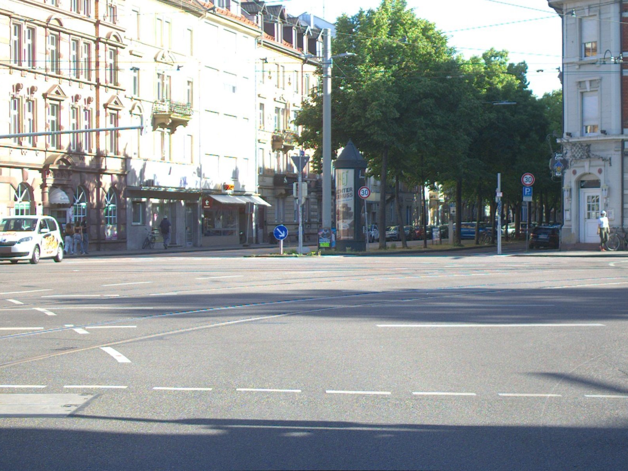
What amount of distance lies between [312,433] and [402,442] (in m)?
0.64

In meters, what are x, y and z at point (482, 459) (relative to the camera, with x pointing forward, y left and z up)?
(8.20, -1.03, -1.35)

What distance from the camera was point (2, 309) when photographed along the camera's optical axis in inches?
771

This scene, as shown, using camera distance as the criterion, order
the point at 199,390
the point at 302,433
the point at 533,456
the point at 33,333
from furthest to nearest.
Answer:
the point at 33,333 → the point at 199,390 → the point at 302,433 → the point at 533,456

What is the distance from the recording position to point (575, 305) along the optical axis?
812 inches

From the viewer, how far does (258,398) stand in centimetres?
1058

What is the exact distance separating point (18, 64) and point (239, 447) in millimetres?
57960

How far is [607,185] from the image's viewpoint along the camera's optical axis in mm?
58650

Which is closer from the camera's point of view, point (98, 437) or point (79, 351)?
point (98, 437)

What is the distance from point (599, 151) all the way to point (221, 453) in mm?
51898

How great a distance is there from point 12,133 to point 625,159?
28207mm

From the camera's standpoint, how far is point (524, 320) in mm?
17932

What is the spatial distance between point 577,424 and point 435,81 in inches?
2320

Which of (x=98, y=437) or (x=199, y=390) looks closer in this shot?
(x=98, y=437)

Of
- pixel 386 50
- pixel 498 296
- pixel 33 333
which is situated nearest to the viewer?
pixel 33 333

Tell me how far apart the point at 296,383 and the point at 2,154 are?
49350 mm

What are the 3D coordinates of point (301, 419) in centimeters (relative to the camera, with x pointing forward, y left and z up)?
(955, 9, -130)

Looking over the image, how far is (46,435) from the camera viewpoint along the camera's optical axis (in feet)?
28.2

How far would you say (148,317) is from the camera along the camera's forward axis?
18244mm

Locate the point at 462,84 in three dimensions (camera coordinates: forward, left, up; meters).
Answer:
(69.14, -7.67, 7.72)

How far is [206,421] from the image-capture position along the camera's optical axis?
31.4ft

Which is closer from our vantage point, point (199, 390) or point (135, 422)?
point (135, 422)

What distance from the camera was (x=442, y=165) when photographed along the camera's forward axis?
79522 mm
